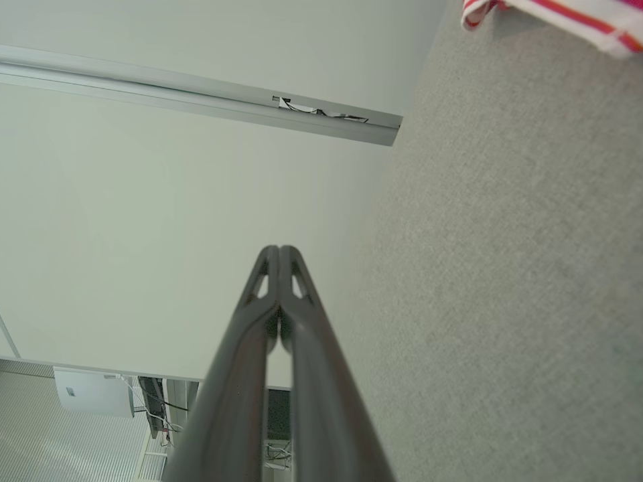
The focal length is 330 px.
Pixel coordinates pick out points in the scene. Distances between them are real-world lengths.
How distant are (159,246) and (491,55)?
31.65 inches

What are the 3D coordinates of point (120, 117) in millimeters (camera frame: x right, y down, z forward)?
(-405, -251, 610)

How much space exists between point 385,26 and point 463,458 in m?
0.610

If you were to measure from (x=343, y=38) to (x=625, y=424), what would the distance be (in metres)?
0.609

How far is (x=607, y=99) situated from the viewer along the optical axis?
5.78 inches

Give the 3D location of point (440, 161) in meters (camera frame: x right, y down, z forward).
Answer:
(0.093, -0.064, 0.270)

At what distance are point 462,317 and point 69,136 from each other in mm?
787

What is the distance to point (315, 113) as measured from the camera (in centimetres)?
64.7

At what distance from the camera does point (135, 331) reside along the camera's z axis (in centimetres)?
100.2

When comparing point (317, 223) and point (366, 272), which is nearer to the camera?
point (366, 272)

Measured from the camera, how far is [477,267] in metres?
0.208

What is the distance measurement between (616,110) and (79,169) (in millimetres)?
852

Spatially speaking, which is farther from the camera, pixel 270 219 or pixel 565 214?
pixel 270 219

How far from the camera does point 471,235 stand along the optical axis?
21.8cm

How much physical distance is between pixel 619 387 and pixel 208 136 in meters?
0.679

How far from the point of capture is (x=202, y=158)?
676 mm

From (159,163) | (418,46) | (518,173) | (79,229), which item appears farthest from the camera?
(79,229)

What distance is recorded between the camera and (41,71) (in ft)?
1.794

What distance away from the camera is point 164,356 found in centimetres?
109.4

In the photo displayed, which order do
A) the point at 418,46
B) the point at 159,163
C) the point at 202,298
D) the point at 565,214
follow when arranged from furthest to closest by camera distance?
1. the point at 202,298
2. the point at 159,163
3. the point at 418,46
4. the point at 565,214

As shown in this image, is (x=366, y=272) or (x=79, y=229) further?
(x=79, y=229)

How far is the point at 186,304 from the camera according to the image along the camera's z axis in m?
0.948

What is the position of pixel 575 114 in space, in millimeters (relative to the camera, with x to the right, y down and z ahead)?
(117, -59, 160)
